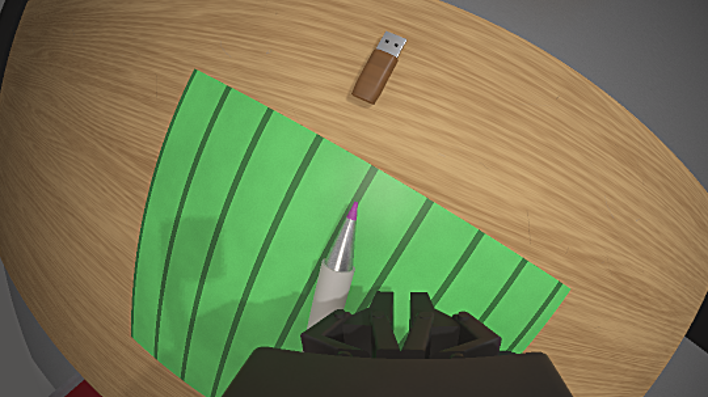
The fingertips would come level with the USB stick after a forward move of 23 mm.
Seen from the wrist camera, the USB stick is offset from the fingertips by 12 mm to the left.
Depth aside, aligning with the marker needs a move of 32 mm to the left and 17 mm up.
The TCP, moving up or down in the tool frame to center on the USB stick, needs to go 117 mm up.
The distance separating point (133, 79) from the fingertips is 248 mm.
